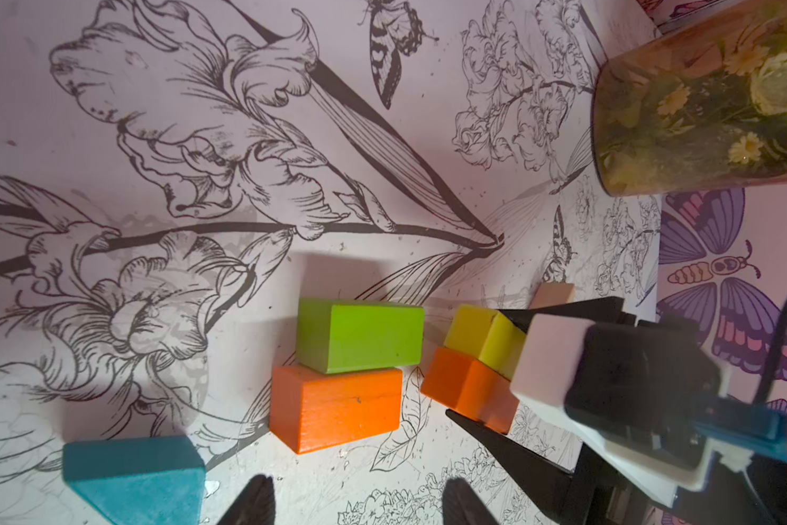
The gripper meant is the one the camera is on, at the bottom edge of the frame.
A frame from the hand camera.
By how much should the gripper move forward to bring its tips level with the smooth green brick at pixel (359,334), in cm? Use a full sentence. Along the tool axis, the smooth green brick at pixel (359,334) sits beyond the tool tip by 7.9 cm.
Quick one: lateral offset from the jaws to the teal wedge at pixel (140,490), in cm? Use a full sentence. The lateral offset of the teal wedge at pixel (140,490) from the gripper fingertips is 7.1 cm left.
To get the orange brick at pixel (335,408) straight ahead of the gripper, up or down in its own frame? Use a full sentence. In the gripper frame, pointing straight at the orange brick at pixel (335,408) requires the gripper to move down.
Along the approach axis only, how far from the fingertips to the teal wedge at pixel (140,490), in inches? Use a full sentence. Along the tool axis, the teal wedge at pixel (140,490) sits beyond the tool tip by 0.5 in.
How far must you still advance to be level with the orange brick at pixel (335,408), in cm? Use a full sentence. To be level with the orange brick at pixel (335,408), the gripper must still advance 5.9 cm.
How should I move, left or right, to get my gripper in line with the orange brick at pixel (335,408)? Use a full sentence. Relative to the gripper, the orange brick at pixel (335,408) is on the left.
